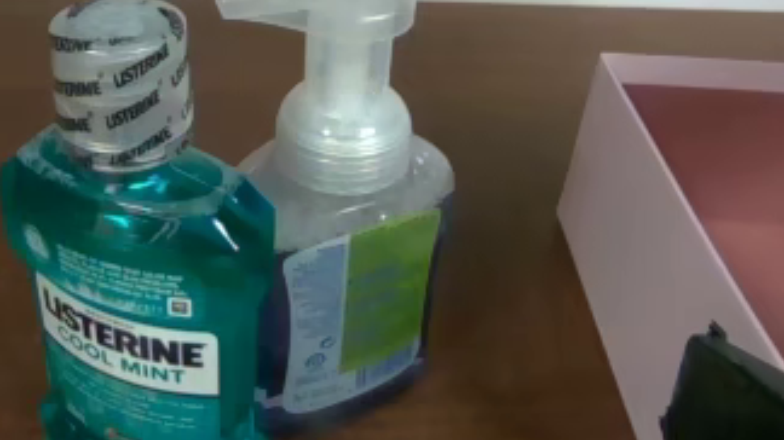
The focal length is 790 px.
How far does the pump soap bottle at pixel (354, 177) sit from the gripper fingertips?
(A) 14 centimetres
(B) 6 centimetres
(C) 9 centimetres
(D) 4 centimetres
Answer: A
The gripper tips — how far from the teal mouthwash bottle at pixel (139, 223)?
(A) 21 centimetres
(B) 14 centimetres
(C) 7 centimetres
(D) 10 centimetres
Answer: D
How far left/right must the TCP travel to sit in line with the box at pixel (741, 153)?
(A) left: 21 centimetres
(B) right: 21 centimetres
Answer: B
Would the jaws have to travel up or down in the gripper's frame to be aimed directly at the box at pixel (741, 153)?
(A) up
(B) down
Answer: B
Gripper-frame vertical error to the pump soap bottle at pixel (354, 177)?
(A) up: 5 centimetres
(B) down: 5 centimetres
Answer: B
